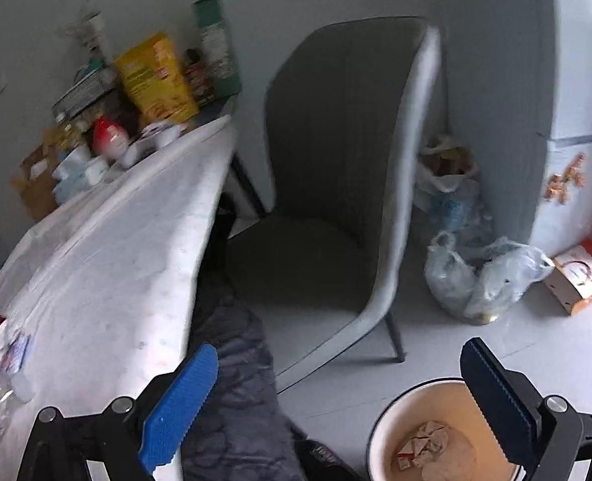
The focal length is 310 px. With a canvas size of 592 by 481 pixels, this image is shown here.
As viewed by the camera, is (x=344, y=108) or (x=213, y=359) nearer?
(x=213, y=359)

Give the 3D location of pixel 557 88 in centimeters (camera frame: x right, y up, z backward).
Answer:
(58.1, 36.7, -44.6)

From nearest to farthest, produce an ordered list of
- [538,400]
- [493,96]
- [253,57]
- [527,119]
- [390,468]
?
[538,400] → [390,468] → [527,119] → [493,96] → [253,57]

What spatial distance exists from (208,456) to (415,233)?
1.151 meters

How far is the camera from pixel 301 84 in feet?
2.020

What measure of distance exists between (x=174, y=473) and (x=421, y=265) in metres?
1.092

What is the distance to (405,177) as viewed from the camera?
0.375 meters

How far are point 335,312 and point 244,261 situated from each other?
0.885ft

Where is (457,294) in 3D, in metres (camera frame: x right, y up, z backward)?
(0.493, -0.165, -0.843)

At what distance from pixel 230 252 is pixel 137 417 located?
698 mm

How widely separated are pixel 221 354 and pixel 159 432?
0.353 m

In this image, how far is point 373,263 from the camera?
0.492 m

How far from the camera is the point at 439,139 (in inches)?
39.77

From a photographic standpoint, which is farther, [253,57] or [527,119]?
[253,57]

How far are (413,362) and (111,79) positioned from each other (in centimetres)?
136.1

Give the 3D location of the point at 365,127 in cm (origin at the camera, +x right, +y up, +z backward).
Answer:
(11.1, 18.9, -47.7)

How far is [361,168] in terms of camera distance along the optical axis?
1.728 ft

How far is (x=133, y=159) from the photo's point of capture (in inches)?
24.14

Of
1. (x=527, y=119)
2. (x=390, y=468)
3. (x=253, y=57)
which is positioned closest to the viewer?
(x=390, y=468)

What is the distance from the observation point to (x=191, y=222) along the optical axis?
13.88 inches

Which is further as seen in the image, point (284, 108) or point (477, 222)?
point (477, 222)

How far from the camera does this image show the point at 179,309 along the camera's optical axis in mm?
263

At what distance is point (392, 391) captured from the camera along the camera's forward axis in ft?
2.578
